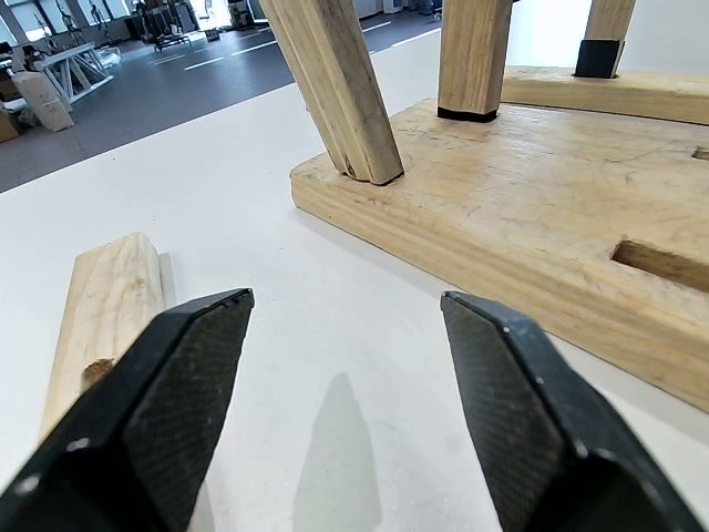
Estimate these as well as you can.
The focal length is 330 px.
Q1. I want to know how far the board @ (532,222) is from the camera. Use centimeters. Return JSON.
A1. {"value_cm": 13.3}

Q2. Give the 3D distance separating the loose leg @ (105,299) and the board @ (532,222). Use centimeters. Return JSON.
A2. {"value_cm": 18.6}

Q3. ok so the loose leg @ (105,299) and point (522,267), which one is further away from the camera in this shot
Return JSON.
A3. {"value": "loose leg @ (105,299)"}

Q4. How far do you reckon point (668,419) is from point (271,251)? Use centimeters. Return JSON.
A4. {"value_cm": 17.8}

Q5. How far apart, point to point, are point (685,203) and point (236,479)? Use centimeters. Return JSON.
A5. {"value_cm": 18.9}

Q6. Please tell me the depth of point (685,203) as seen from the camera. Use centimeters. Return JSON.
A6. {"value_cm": 12.7}

